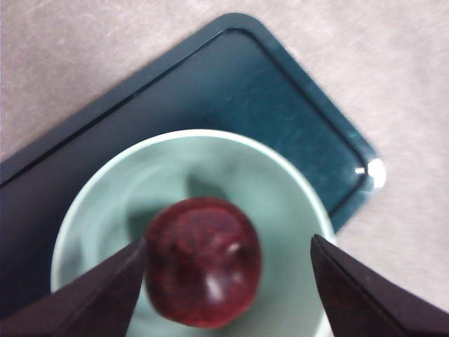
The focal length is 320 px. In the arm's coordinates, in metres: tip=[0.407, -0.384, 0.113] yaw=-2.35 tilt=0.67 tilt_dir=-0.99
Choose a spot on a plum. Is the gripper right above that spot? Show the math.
Plum: pixel (204, 262)
Where the gripper would land: (224, 248)
Error right in the image ≈ -0.009 m
Error up in the image ≈ -0.006 m
Image right, in the arm's axes = (cos(yaw), sin(yaw)) = (cos(-2.35), sin(-2.35)) = (-0.703, -0.711)
Image up, in the arm's axes = (-sin(yaw), cos(yaw)) = (0.711, -0.703)
Move = error right * image right + error up * image up = -0.009 * (-0.703, -0.711) + (-0.006) * (0.711, -0.703) = (0.002, 0.011) m
New position = tip + move = (0.407, -0.384) + (0.002, 0.011) = (0.409, -0.373) m
Length of the move = sqrt(0.002^2 + 0.011^2) = 0.011 m
Lined up (within 0.02 m)? 0.011 < 0.02, so yes
